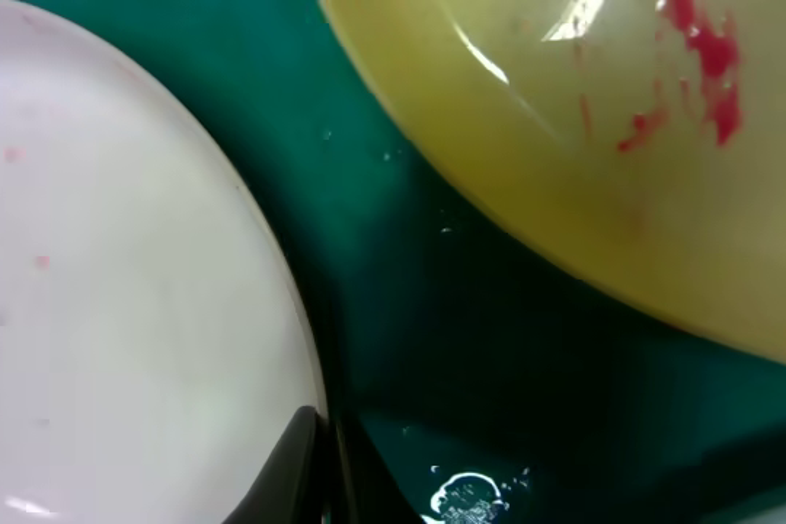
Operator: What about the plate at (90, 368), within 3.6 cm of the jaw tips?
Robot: no
